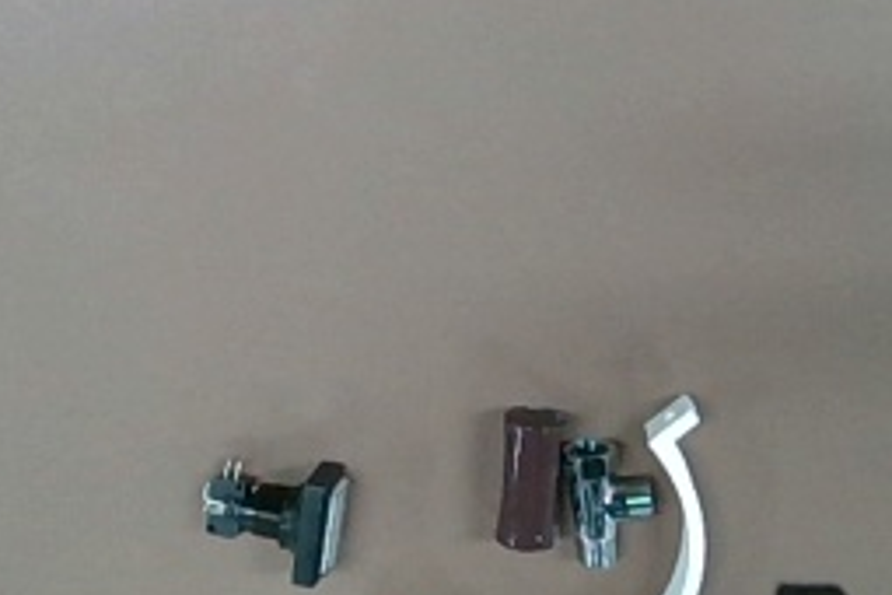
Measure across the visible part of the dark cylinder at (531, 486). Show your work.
Real span ~ 6.5 cm
Edges: (527, 551), (537, 412)
Apparent span = sqrt((537 - 527)**2 + (551 - 412)**2) = 139 px
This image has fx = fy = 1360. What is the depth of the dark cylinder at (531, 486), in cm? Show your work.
Depth = focal length * real span / apparent span = 1360 * 6.5 / 139 = 63.6 cm
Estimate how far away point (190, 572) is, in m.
0.654
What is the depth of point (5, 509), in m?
0.650
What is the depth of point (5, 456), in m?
0.647
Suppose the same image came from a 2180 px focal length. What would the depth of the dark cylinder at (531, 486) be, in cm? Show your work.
Depth = focal length * real span / apparent span = 2180 * 6.5 / 139 = 101.9 cm
